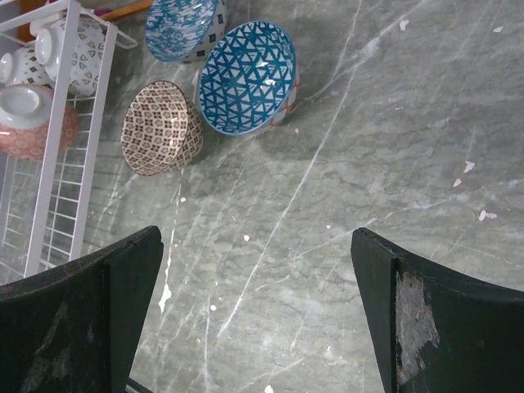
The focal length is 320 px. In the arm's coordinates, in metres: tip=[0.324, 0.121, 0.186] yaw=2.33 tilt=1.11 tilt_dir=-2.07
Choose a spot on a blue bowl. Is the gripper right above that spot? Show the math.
Blue bowl: at (250, 71)
Spot straight below the gripper: (364, 235)
Gap right in the picture ≈ -0.116 m
Gap up in the picture ≈ 0.184 m
Picture right, in the arm's axes = (cos(yaw), sin(yaw)) = (cos(2.33), sin(2.33)) = (-0.688, 0.725)
Picture up, in the arm's axes = (-sin(yaw), cos(yaw)) = (-0.725, -0.688)
Move = gap right · picture right + gap up · picture up = -0.116 · (-0.688, 0.725) + 0.184 · (-0.725, -0.688) = (-0.054, -0.211) m
Goal = tip + move = (0.324, 0.121) + (-0.054, -0.211) = (0.270, -0.090) m
Length of the move = √((-0.054)² + (-0.211)²) = 0.218 m
Lined up (within 0.02 m)? 0.218 ≥ 0.02, so no
